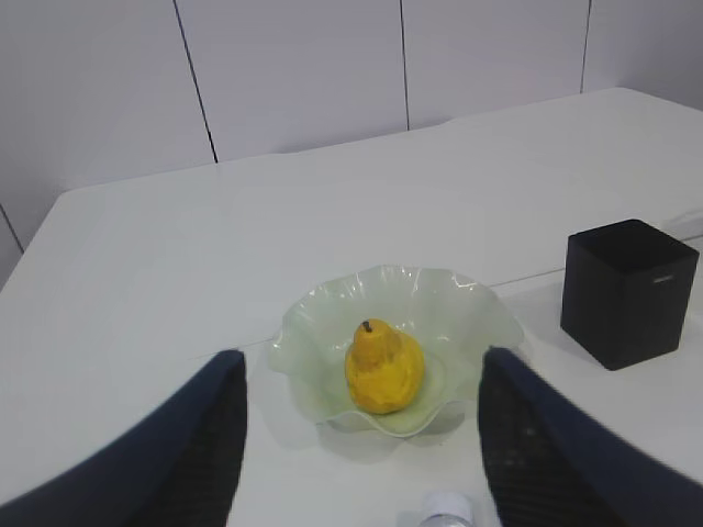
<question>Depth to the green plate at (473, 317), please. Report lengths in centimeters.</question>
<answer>51.2 cm</answer>
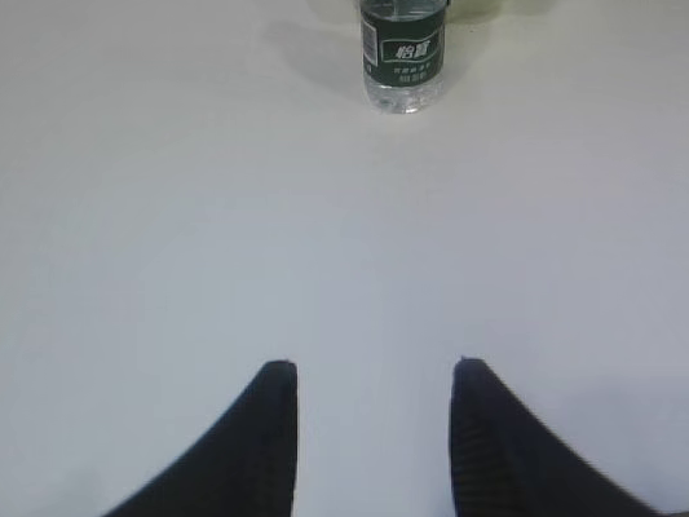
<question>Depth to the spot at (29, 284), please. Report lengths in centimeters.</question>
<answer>40.2 cm</answer>
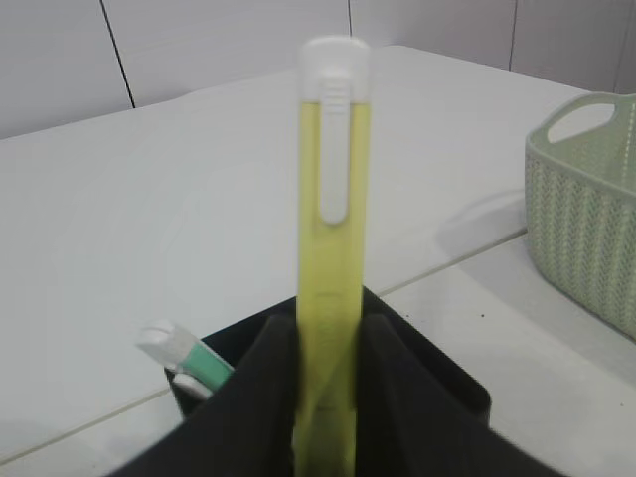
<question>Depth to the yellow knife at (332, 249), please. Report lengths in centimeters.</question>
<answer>10.2 cm</answer>
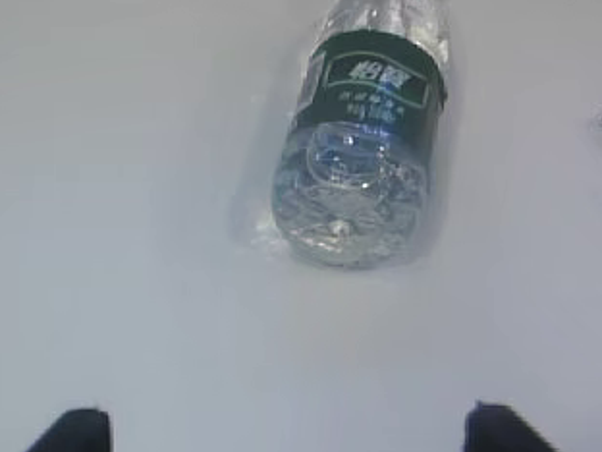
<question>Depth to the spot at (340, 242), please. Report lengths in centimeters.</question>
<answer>38.2 cm</answer>
